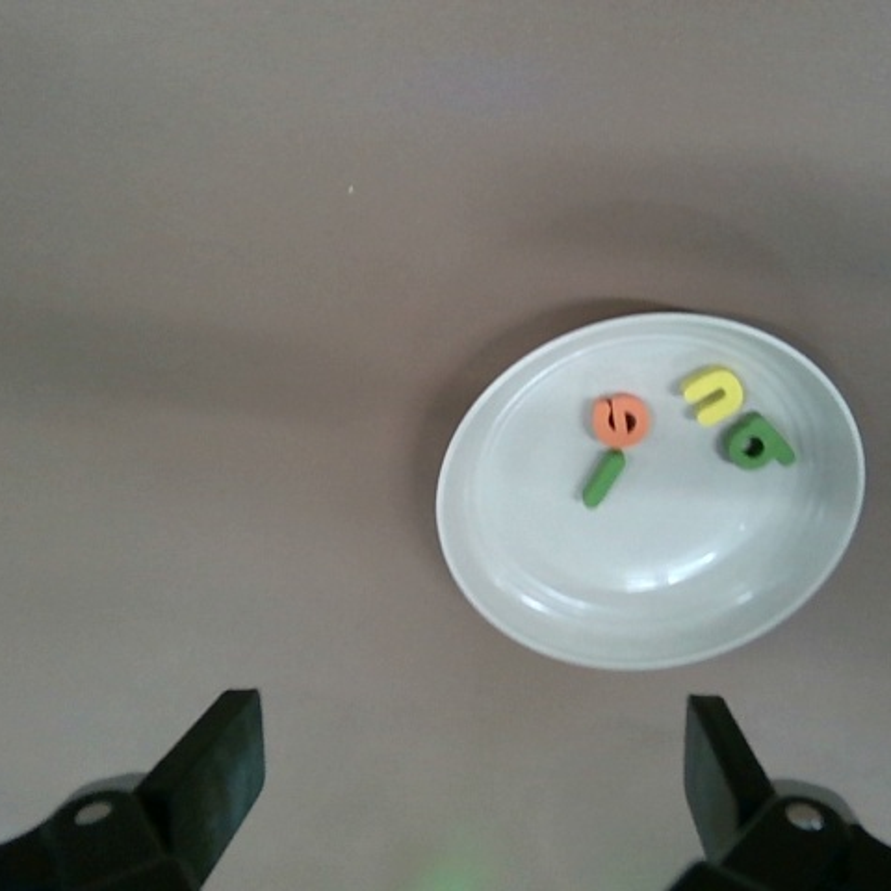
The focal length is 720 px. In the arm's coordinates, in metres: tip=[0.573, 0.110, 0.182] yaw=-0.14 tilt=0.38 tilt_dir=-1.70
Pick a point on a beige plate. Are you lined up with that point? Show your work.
Beige plate: pixel (542, 604)
Spot straight below the gripper: (496, 404)
Gap right in the image ≈ 0.021 m
Gap up in the image ≈ -0.123 m
Image right, in the arm's axes = (cos(yaw), sin(yaw)) = (cos(-0.14), sin(-0.14)) = (0.990, -0.140)
Image up, in the arm's axes = (-sin(yaw), cos(yaw)) = (0.140, 0.990)
Move = gap right × image right + gap up × image up = 0.021 × (0.990, -0.140) + (-0.123) × (0.140, 0.990) = (0.004, -0.125) m
Goal = tip + move = (0.573, 0.110) + (0.004, -0.125) = (0.577, -0.015) m
Length of the move = √(0.004² + (-0.125)²) = 0.125 m
Lined up (within 0.02 m)? 0.125 ≥ 0.02, so no
